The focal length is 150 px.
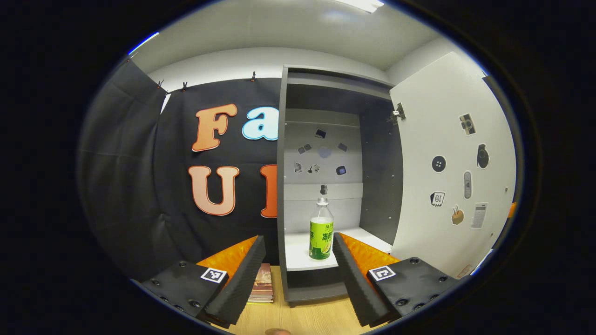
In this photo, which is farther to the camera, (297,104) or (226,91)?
(226,91)

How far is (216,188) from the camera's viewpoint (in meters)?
0.712

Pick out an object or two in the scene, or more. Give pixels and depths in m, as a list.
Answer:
- bottle (321, 230): 0.347 m

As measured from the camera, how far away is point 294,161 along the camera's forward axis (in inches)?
24.05

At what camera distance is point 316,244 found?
0.350 meters

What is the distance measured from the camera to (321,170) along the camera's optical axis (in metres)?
0.617

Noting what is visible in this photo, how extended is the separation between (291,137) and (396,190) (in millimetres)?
472

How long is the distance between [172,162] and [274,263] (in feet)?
3.007

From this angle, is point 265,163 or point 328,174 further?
point 265,163

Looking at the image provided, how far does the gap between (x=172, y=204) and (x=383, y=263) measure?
100.4 cm

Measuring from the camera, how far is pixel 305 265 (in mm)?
326

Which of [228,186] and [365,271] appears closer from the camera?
[365,271]

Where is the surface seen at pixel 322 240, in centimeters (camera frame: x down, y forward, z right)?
(21.2, 34.6, 6.8)

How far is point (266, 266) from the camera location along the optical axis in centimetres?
55.3

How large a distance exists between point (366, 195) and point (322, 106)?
47.6 centimetres

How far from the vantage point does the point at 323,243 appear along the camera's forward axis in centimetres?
34.6

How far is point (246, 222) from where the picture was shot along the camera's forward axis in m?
0.719

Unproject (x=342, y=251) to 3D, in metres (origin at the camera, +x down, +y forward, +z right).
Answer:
(0.082, 0.108, 0.040)
